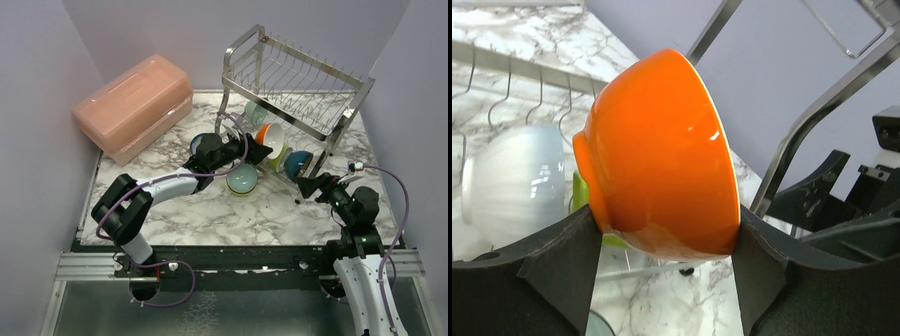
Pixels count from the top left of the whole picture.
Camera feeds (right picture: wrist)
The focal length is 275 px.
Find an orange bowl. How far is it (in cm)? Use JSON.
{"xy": [662, 155], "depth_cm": 10.4}
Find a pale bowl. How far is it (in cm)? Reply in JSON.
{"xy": [515, 182], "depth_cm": 19.5}
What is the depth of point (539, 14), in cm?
54.1
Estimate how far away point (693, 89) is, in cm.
10.4
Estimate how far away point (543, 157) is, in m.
0.209
